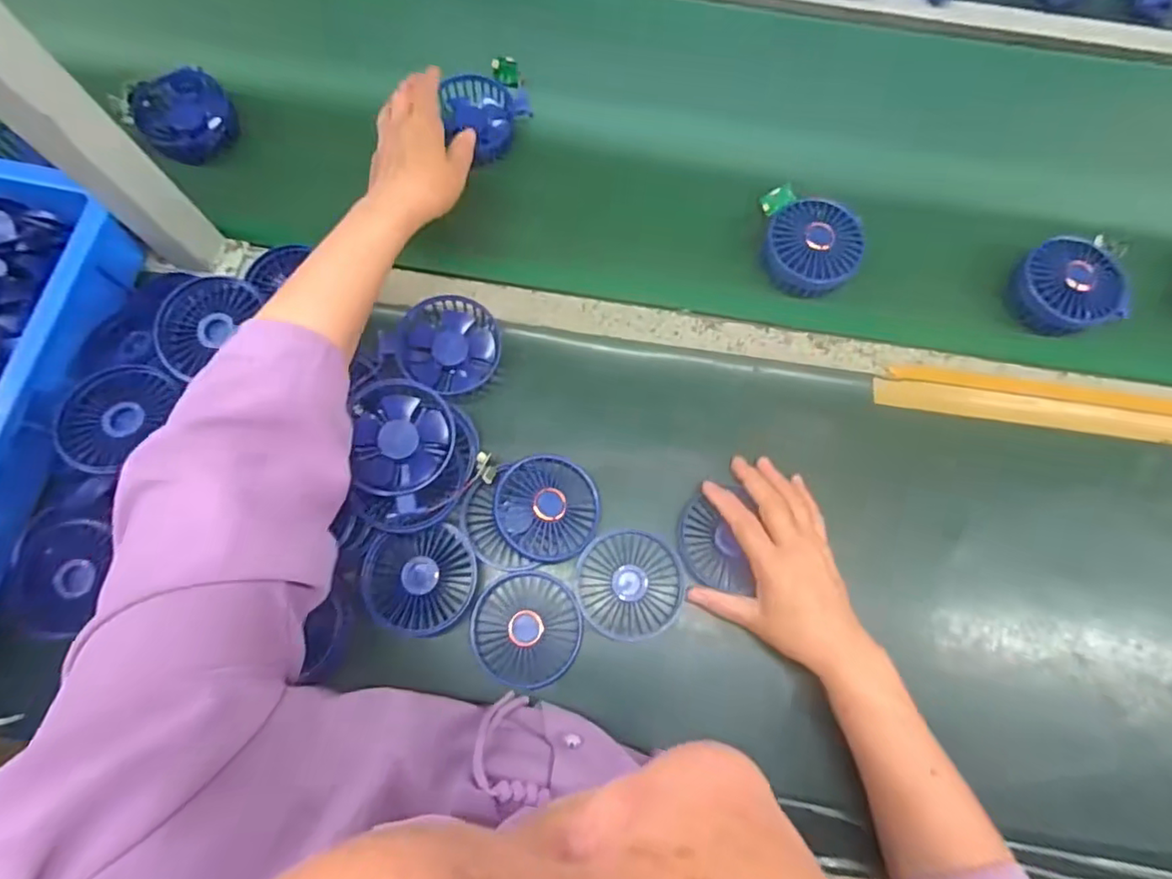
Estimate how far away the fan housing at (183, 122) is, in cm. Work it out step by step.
Edges: (128, 113), (237, 113)
Real span ≈ 11.1 cm
Apparent span = 237 − 128 = 109 px
Focal length ≈ 590 px
Depth = focal length × real span / apparent span = 590 × 11.1 / 109 = 60.1 cm
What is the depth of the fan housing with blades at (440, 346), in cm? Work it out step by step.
Edges: (391, 346), (501, 346)
Real span ≈ 9.6 cm
Apparent span = 501 − 391 = 110 px
Depth = focal length × real span / apparent span = 590 × 9.6 / 110 = 51.5 cm
